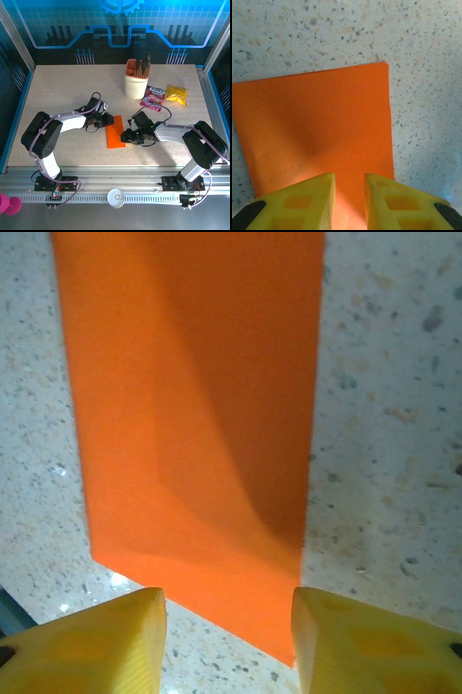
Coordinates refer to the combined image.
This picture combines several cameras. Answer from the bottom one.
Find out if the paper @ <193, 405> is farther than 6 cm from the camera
yes
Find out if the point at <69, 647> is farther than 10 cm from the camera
no
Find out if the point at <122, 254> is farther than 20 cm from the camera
no
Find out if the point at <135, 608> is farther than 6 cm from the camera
yes
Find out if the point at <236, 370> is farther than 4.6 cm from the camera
yes
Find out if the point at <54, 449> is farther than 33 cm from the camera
no
